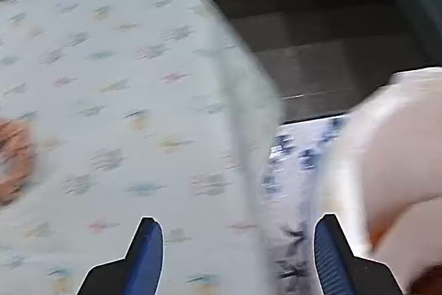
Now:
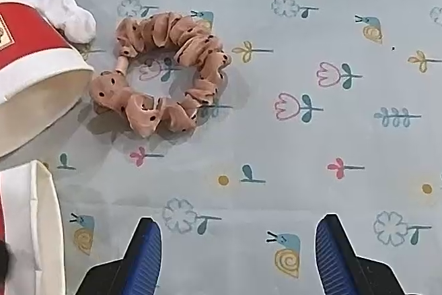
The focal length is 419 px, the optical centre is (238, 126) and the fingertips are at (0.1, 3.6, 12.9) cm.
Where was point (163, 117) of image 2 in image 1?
out of view
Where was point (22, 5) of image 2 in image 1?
out of view
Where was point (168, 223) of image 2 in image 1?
out of view
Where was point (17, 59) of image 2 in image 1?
out of view
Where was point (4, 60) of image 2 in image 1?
out of view
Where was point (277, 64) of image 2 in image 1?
[70, 152]
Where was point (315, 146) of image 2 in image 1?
[85, 210]
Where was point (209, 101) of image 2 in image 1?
[23, 180]
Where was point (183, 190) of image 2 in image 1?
[5, 240]
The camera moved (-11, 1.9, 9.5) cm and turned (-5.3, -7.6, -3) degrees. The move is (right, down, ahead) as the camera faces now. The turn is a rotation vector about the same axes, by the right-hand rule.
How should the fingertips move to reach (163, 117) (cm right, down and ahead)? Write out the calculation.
Same point in image 1: out of view, so can't triangulate
Depth by eye ≈ 20.2 cm
Right of the camera = (x − centre x) × depth / focal length = (163 − 238) × 20.2 / 419 = -3.6 cm
Down from the camera = (y − centre y) × depth / focal length = (117 − 126) × 20.2 / 419 = -0.4 cm
Offset = (right, down, depth) − fingertips = (-3.6, -0.4, 20.2) − (0.1, 3.6, 12.9) = (-3.7, -4.0, 7.3) cm
Between the fingers? no
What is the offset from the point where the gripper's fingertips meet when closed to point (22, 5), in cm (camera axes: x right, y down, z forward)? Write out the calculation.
Same point in image 1: out of view, so can't triangulate
Depth by eye ≈ 21.7 cm
Right of the camera ≈ -12.8 cm
Down from the camera ≈ -7.2 cm
Offset = (right, down, depth) − fingertips = (-12.8, -7.2, 21.7) − (0.1, 3.6, 12.9) = (-12.9, -10.8, 8.8) cm
Between the fingers? no
